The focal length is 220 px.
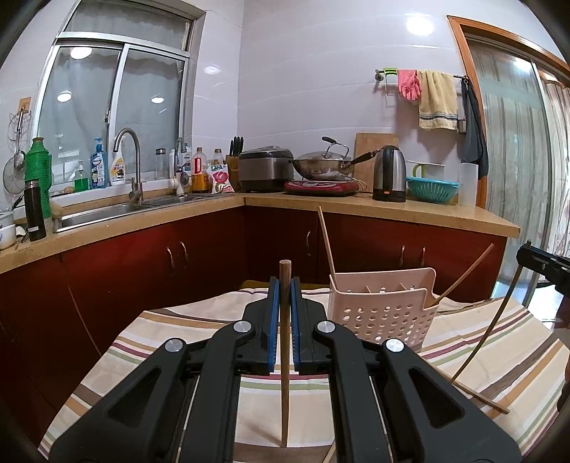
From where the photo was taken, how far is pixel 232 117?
1.573 meters

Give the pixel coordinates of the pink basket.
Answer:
[383, 313]

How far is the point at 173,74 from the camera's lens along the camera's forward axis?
1.207m

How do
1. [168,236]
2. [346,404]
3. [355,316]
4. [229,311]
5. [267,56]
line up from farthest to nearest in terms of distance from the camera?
[267,56] → [168,236] → [229,311] → [355,316] → [346,404]

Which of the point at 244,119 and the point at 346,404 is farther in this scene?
the point at 244,119

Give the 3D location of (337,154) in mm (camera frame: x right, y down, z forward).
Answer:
(241, -348, 953)

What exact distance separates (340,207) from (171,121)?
1.352m

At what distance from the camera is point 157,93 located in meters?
1.148

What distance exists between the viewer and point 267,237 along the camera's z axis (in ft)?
3.193

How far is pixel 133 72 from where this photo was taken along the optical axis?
3.043 feet

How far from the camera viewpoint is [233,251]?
967mm

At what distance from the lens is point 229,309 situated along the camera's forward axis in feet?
1.597

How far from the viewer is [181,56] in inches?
44.29

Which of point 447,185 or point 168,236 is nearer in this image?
point 168,236

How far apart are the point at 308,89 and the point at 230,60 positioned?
795 mm

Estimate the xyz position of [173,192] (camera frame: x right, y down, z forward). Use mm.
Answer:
(-670, -226, 1186)

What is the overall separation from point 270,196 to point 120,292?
71.8cm

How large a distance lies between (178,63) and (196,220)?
4.673ft
